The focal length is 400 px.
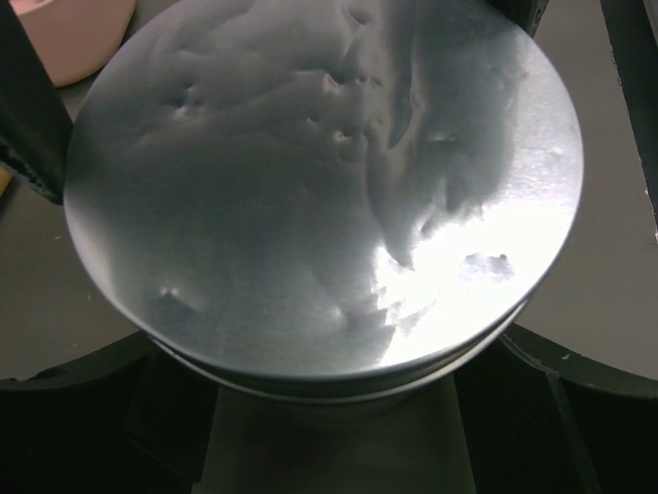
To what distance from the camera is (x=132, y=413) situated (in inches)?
2.37

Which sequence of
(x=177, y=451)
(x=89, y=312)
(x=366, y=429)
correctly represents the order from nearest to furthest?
1. (x=177, y=451)
2. (x=366, y=429)
3. (x=89, y=312)

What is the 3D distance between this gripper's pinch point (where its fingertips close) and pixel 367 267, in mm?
92

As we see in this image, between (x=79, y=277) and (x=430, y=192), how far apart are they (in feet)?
0.52

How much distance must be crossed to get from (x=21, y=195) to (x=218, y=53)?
6.50 inches

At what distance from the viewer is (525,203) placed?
0.198 feet

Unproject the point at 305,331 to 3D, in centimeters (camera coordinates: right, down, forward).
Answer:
(-0.4, 1.2, 5.6)

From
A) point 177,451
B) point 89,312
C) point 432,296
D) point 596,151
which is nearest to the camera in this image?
point 432,296

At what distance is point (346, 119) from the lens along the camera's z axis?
2.61 inches

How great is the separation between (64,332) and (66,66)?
13.4cm

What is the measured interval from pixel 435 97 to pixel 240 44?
1.42 inches

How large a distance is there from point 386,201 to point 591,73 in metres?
0.20

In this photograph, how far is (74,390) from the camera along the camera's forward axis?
1.87 inches

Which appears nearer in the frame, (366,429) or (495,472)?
(495,472)

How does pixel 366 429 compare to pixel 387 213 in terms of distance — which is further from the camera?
pixel 366 429

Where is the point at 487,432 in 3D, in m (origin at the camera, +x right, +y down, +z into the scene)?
(0.031, 0.037, 0.079)

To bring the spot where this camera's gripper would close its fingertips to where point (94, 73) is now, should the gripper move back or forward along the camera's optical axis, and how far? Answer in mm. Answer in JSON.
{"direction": "forward", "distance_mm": 61}

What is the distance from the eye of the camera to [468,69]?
0.225 ft

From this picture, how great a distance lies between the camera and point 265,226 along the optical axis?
6.1 centimetres

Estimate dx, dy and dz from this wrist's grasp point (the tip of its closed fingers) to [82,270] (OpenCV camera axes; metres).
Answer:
(-0.105, -0.010, 0.016)

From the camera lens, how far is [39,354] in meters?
0.15

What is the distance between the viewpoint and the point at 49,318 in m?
0.16

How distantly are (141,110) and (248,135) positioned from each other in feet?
0.06

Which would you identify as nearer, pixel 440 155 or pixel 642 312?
pixel 440 155

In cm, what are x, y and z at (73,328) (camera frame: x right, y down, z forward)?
(-10.1, 3.1, 15.4)

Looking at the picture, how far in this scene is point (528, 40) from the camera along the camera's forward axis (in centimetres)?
7.0

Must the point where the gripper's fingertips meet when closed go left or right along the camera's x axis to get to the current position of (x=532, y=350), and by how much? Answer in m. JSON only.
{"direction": "right", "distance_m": 0.043}
